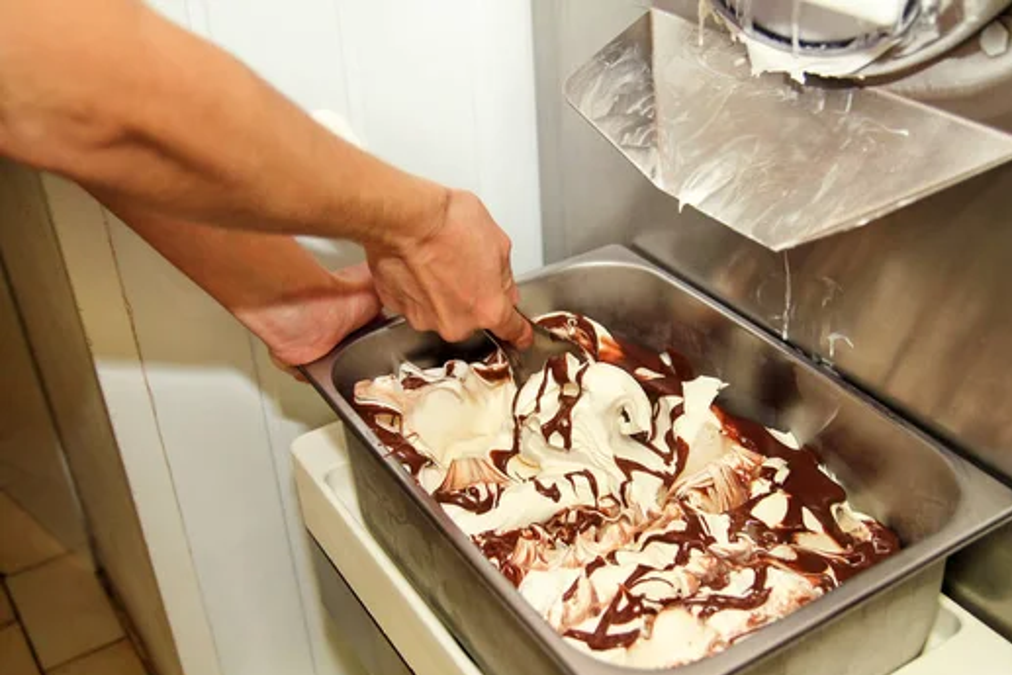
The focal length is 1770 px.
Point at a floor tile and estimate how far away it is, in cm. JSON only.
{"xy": [63, 611], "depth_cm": 152.6}
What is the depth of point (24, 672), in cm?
146.5
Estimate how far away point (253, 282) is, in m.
0.944
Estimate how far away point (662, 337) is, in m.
1.013
